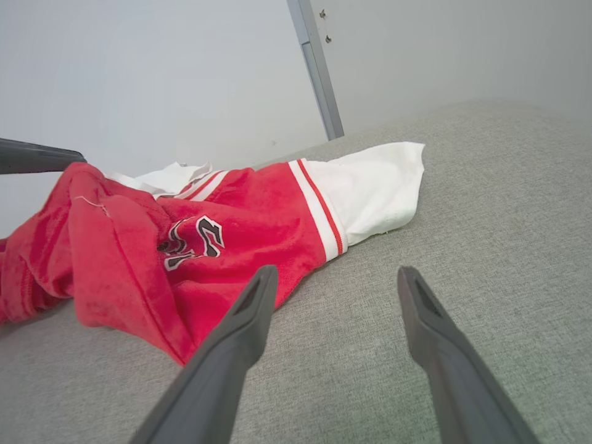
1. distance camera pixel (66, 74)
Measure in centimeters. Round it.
49 cm
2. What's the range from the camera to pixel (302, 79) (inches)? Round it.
21 in
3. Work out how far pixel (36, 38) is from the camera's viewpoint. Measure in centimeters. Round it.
46 cm
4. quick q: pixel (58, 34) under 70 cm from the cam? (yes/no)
yes
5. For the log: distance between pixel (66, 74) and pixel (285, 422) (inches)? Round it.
23 in
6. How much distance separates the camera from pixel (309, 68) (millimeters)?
531 mm
